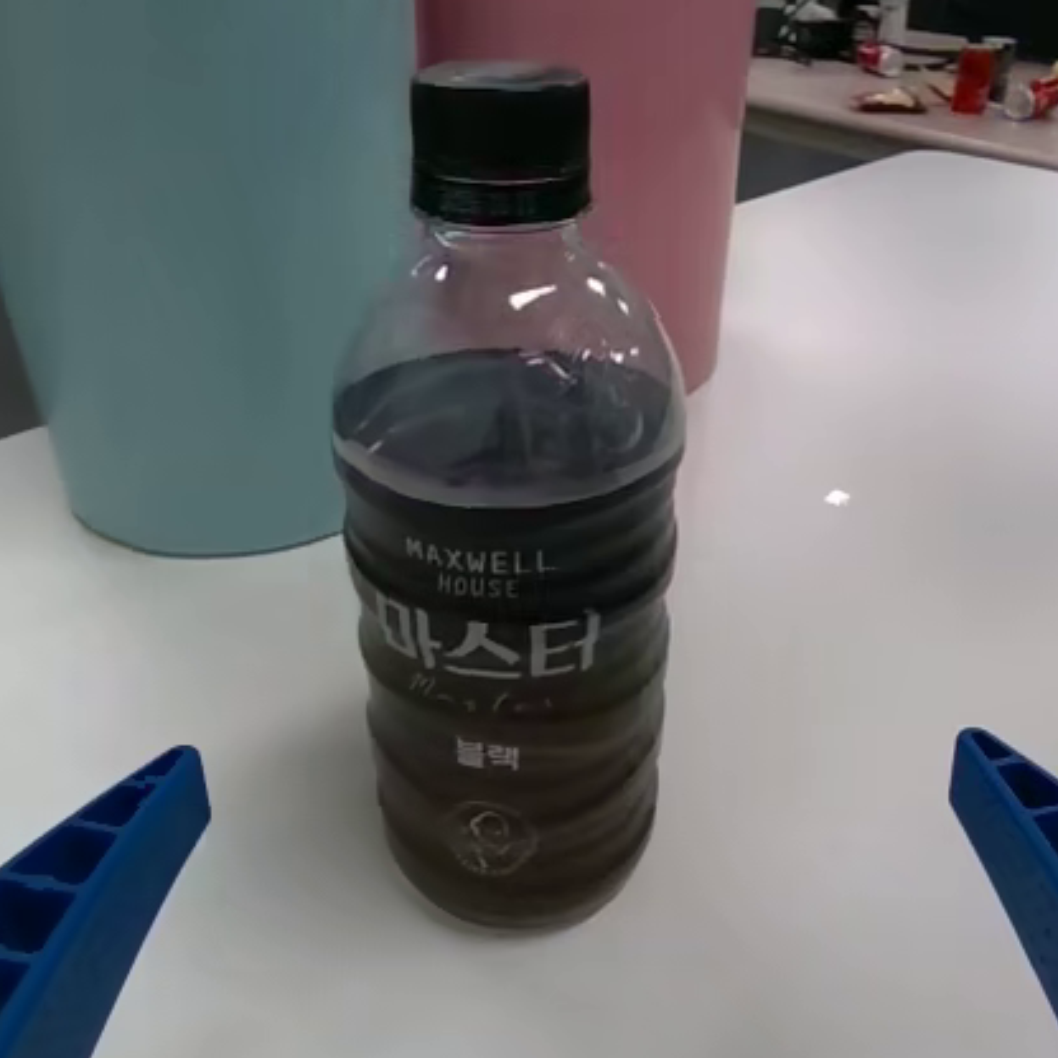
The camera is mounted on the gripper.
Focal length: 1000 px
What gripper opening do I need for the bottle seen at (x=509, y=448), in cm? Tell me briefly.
Measured across, the bottle seen at (x=509, y=448) comes to 6.1 centimeters.
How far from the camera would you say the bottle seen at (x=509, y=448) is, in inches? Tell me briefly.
The bottle seen at (x=509, y=448) sits 6.6 inches from the camera.
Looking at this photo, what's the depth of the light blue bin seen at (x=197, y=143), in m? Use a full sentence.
The light blue bin seen at (x=197, y=143) is at a depth of 0.286 meters.
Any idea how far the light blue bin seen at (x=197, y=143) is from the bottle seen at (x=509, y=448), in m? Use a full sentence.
In the real scene, the light blue bin seen at (x=197, y=143) and the bottle seen at (x=509, y=448) are separated by 0.179 meters, point to point.
